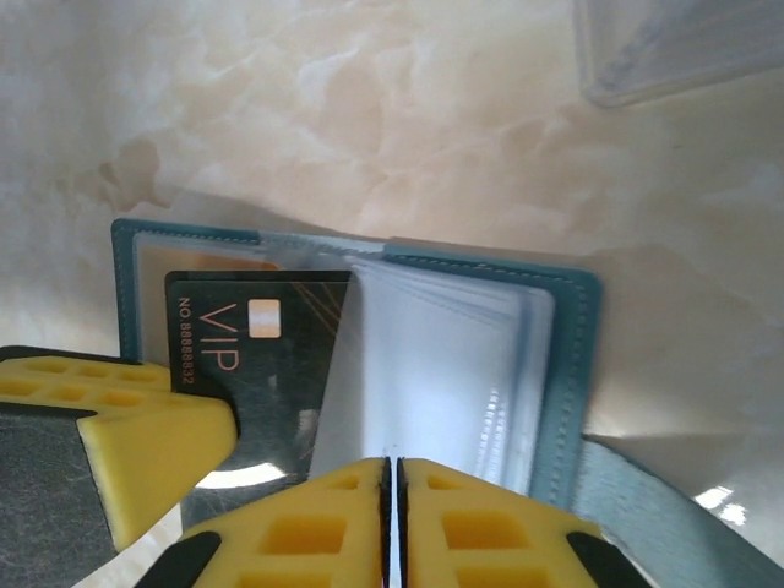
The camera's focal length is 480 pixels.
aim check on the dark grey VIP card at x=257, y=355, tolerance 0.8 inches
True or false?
false

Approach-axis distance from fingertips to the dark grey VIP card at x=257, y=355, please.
2.0 inches

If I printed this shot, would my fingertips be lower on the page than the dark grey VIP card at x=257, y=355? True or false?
true

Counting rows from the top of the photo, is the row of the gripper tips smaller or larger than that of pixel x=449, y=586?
smaller

